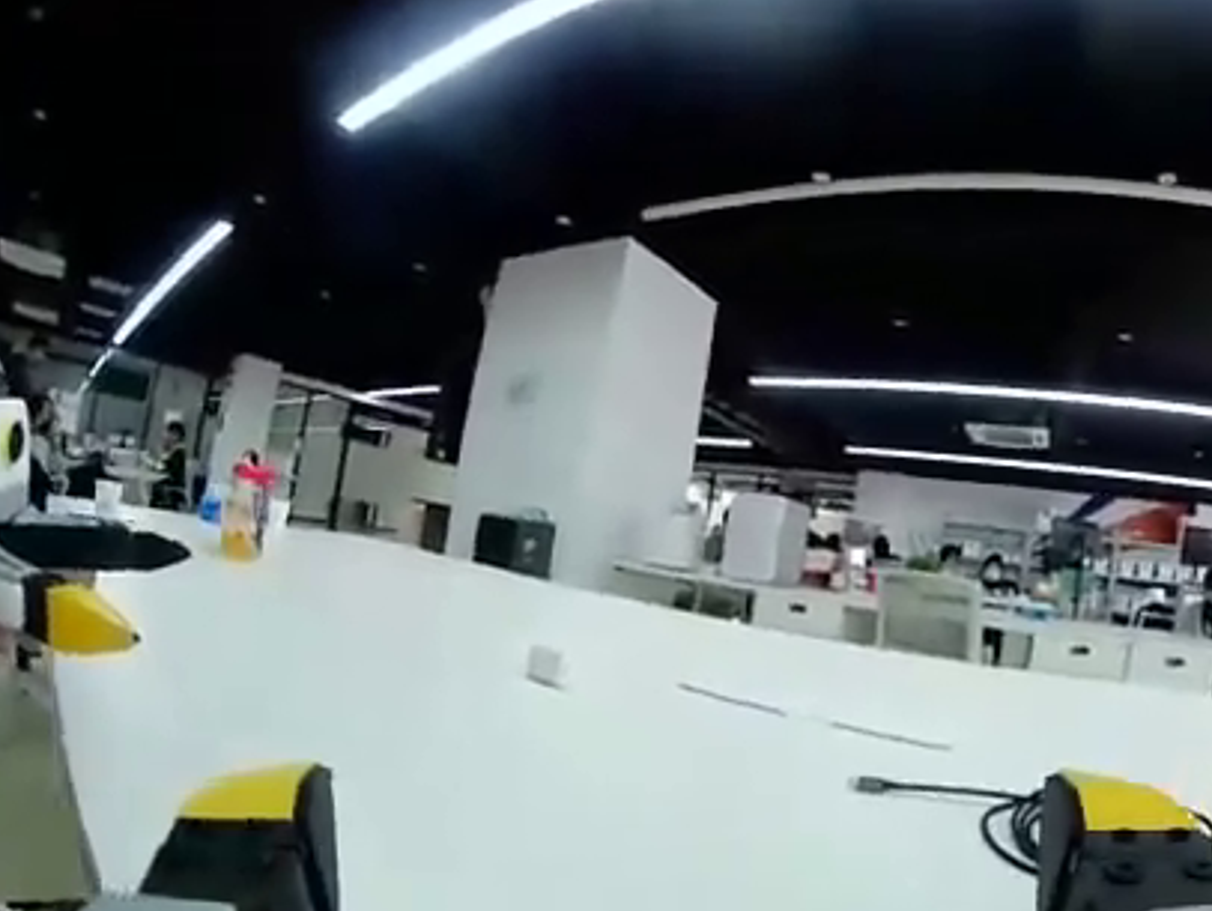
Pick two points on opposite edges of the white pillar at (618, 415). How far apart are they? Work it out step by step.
Real size: about 151.2 cm
Edge pixels: (472, 386), (698, 431)
Size in the image = sqrt((698 - 472)^2 + (431 - 386)^2) = 230 px
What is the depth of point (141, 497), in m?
4.261
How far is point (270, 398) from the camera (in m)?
5.845
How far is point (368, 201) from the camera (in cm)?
334.1
